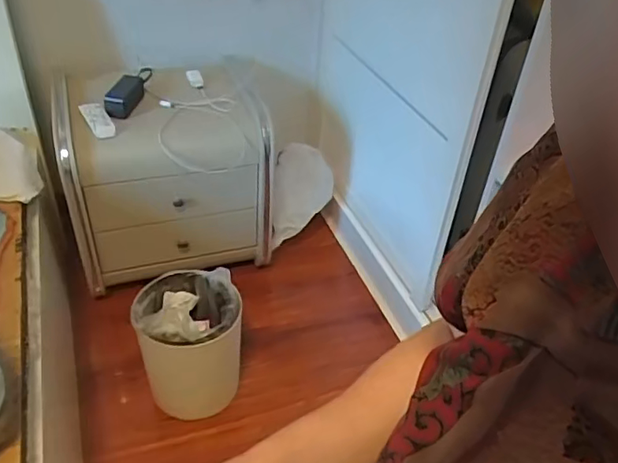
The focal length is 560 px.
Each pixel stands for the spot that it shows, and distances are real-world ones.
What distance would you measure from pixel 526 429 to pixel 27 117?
4.909ft

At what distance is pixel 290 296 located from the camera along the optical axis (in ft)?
4.975

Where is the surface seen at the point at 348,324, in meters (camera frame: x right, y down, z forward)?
(0.100, 0.240, 1.433)

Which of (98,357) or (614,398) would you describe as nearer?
(614,398)

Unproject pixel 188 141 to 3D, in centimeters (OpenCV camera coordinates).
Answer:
(-28.6, -21.3, 131.5)

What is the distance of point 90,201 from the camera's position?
1.342m

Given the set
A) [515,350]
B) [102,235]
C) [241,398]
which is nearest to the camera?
[515,350]

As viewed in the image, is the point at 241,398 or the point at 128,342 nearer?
the point at 241,398

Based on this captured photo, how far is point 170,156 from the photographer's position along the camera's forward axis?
4.291ft

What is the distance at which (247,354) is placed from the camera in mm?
1318

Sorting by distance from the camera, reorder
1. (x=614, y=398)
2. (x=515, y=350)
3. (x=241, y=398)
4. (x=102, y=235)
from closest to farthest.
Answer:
1. (x=614, y=398)
2. (x=515, y=350)
3. (x=241, y=398)
4. (x=102, y=235)

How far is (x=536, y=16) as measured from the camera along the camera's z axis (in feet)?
3.228

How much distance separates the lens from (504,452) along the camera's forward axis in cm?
26.3

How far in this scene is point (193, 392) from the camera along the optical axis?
1.219 meters

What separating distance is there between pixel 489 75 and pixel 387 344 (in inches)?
27.02

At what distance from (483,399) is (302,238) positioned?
139.0 centimetres

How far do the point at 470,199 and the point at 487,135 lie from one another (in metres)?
0.145

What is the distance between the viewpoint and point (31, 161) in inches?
54.00

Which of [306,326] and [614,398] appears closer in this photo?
[614,398]

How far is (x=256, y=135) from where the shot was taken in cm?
137.2

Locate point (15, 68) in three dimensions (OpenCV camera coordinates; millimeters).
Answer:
(-731, -407, 1387)

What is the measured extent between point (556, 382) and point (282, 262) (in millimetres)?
1382

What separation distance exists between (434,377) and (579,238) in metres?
0.108
